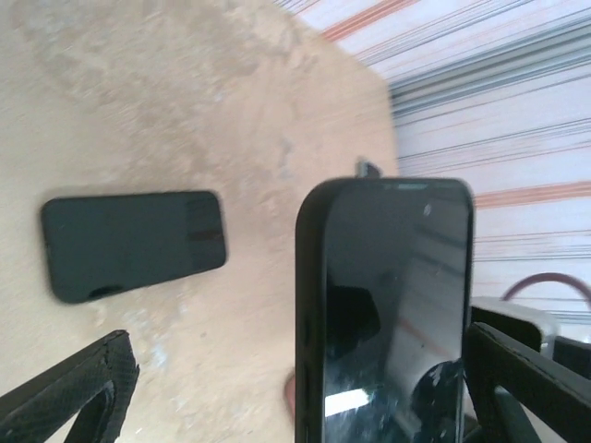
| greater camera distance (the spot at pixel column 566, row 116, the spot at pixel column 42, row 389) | the spot at pixel column 566, row 116 |
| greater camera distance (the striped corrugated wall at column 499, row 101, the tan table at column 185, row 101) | the striped corrugated wall |
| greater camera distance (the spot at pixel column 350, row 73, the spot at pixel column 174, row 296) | the spot at pixel column 350, row 73 |
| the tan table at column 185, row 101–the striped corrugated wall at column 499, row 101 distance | 63 centimetres |
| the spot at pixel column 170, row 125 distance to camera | 33 centimetres |
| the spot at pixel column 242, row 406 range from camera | 36 centimetres |
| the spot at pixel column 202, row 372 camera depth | 33 centimetres |
